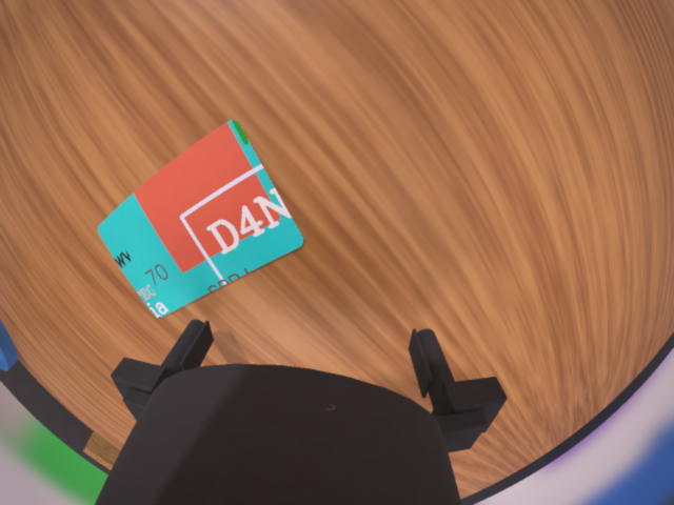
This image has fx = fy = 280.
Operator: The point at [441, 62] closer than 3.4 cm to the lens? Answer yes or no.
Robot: no
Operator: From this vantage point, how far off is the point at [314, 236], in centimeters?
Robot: Close to 10.7 cm.
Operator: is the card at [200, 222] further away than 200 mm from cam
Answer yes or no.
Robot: no
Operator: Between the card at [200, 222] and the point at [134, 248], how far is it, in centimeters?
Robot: Just about 3.8 cm.
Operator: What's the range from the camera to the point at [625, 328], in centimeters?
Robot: Looks like 14.9 cm.
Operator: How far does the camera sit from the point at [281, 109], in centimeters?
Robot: 8.8 cm.
